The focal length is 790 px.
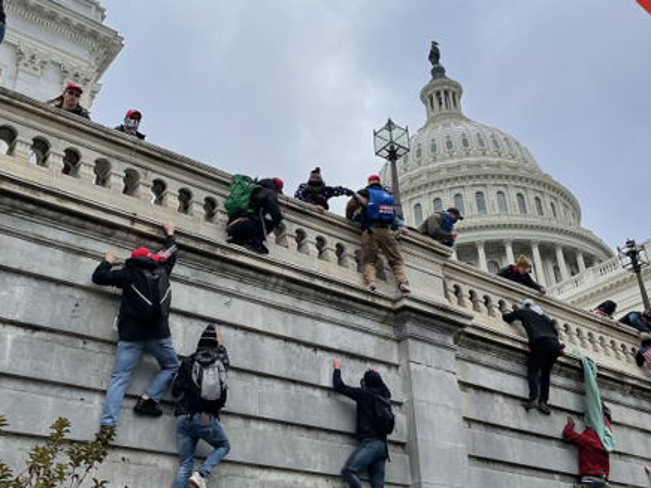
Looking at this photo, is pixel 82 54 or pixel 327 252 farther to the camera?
pixel 82 54

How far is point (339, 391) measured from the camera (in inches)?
431

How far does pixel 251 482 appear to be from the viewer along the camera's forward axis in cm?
966

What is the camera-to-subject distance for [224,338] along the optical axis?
34.4 ft

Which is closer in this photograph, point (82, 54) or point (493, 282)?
point (493, 282)

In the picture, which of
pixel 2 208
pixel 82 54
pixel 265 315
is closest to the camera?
pixel 2 208

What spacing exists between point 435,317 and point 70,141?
6.11 metres

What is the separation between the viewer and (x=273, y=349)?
35.6 ft

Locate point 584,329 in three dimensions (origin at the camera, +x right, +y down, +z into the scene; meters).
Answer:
(5.65, 1.86, 17.03)

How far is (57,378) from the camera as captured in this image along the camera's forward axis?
8.87 meters

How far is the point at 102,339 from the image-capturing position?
31.1 ft

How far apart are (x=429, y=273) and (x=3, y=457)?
304 inches

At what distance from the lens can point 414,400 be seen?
38.4ft

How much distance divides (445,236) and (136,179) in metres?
6.47

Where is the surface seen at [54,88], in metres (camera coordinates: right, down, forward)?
(-9.39, -5.38, 27.45)

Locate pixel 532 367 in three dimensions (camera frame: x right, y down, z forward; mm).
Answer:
(3762, 2255, 14207)

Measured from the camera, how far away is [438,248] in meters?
14.0

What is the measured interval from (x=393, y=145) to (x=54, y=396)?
997cm

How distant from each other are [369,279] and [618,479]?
21.8 ft

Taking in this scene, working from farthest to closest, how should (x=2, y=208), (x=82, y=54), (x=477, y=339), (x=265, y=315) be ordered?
(x=82, y=54), (x=477, y=339), (x=265, y=315), (x=2, y=208)

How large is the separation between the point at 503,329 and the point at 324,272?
4.42 meters

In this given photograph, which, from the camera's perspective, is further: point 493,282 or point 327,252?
point 493,282

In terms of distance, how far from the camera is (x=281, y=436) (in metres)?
10.2
